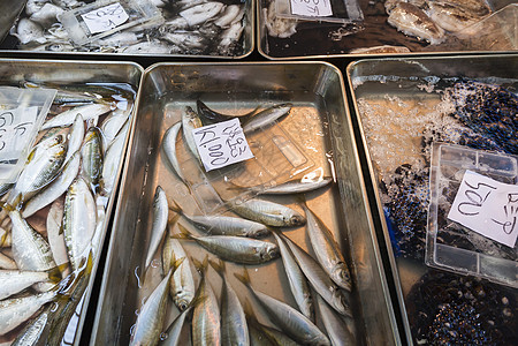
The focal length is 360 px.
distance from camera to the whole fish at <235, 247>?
Roughly 558 mm

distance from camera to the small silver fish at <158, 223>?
Roughly 585 mm

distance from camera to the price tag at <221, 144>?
Roughly 651 mm

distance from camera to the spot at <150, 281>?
Roughly 553 mm

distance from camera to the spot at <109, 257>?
Roughly 506 mm

